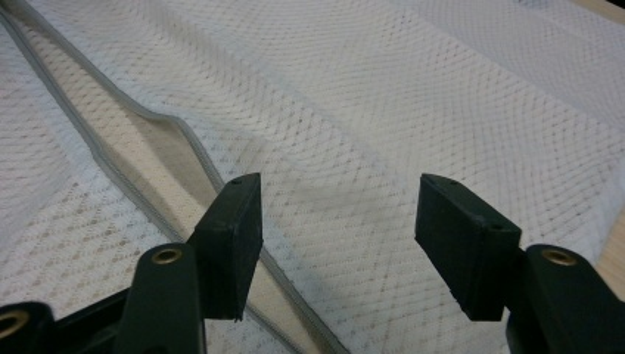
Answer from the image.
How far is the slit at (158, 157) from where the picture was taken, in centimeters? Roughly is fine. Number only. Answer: 17
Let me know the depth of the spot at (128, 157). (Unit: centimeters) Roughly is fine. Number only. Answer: 17
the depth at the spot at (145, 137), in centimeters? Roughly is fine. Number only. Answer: 17
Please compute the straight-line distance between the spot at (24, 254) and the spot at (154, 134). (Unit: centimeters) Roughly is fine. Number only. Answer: 8
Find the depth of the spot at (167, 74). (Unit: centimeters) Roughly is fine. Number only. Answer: 20
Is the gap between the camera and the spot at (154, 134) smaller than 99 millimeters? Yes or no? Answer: no
